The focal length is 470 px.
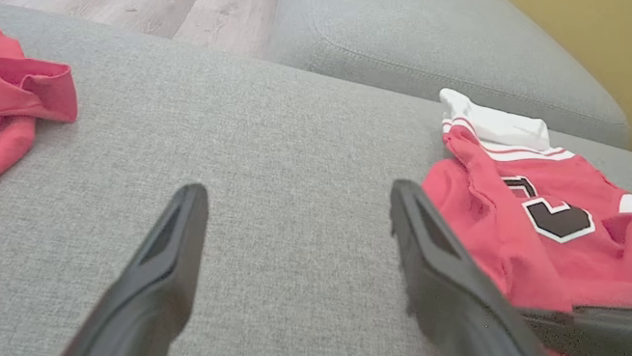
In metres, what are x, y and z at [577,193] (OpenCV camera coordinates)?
(0.196, 0.011, 0.361)

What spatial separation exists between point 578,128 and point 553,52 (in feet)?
0.655

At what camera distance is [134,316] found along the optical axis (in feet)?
0.242

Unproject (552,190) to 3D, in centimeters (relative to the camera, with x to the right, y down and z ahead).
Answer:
(17.7, 0.9, 36.1)

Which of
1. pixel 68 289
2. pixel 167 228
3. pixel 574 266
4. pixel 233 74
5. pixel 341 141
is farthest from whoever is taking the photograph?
pixel 233 74

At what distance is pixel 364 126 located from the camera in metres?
0.385

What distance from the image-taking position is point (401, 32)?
707mm

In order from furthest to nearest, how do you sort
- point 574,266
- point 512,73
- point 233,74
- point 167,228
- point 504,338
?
point 512,73, point 233,74, point 574,266, point 167,228, point 504,338

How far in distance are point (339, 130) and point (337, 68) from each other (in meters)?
0.323

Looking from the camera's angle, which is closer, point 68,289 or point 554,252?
point 68,289

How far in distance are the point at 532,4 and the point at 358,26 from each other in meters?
0.729

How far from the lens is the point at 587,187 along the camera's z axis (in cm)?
36.7

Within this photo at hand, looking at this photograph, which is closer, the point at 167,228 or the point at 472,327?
the point at 472,327

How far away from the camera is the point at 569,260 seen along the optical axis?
0.264 m

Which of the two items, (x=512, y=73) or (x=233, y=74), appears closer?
(x=233, y=74)

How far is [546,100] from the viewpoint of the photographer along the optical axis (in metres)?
0.721

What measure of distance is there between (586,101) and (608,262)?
575 mm

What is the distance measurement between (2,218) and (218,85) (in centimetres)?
20.0

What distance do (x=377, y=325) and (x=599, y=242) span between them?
14.2 cm

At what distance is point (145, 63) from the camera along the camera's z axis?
38.1cm

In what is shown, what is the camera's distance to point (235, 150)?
0.308m

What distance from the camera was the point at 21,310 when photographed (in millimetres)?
191

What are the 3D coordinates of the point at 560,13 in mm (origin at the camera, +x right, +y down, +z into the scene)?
(557, -378, 1076)
